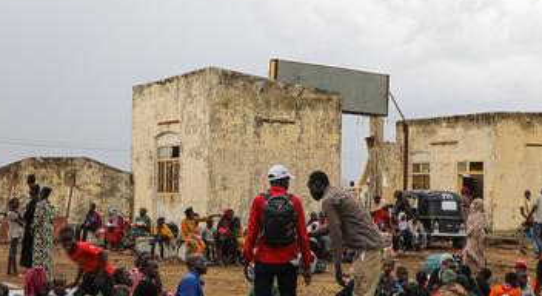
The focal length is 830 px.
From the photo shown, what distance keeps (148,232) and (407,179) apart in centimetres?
1290

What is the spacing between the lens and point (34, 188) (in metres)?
11.9

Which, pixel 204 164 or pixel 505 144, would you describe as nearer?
pixel 204 164

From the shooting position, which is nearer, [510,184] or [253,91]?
[253,91]

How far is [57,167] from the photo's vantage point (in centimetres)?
2196

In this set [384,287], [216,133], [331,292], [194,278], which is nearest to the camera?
[194,278]

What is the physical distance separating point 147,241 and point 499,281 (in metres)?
7.27

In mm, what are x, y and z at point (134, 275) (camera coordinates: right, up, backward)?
(-1517, -1418, -9063)

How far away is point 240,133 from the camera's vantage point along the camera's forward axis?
66.2ft

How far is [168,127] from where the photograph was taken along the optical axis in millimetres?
21153

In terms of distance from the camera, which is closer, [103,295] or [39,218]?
[103,295]

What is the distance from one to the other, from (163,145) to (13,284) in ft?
31.6

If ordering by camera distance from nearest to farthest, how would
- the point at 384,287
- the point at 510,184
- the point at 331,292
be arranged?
the point at 384,287
the point at 331,292
the point at 510,184

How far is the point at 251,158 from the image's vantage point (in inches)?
803

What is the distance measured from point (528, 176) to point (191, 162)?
509 inches

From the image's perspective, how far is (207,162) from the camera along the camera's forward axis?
19619 millimetres

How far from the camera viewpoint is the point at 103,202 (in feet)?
73.5

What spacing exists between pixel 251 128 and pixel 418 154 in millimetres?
11160

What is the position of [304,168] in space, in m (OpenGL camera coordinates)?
(0.83, -0.54, -21.56)

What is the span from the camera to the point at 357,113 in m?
27.0

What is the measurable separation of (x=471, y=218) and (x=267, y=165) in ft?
27.2

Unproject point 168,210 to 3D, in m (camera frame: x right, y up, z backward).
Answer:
(-2.64, -1.60, -21.11)

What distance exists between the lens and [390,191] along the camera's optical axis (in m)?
29.7
